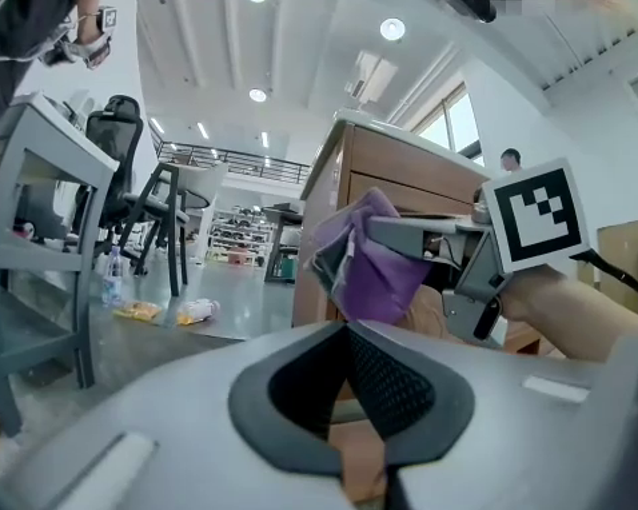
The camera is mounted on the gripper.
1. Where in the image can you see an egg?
Not in view
2. Locate a cabinet with one point.
[386, 186]
